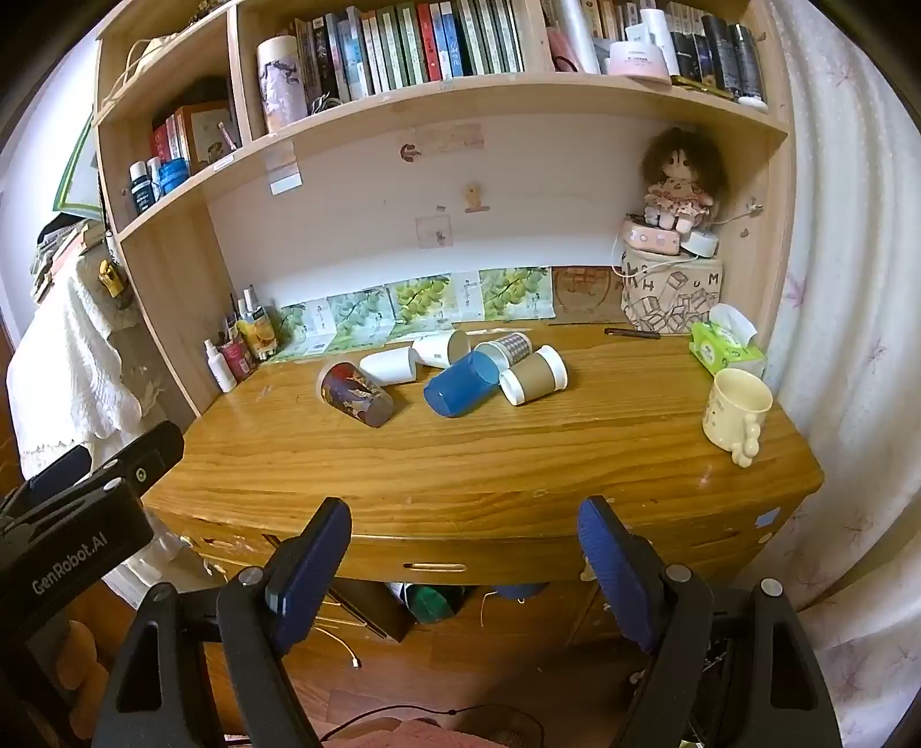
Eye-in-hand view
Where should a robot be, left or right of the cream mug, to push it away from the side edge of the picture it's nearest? right
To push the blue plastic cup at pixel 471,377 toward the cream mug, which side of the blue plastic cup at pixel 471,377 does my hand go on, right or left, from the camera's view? left
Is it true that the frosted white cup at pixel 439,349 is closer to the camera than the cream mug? no
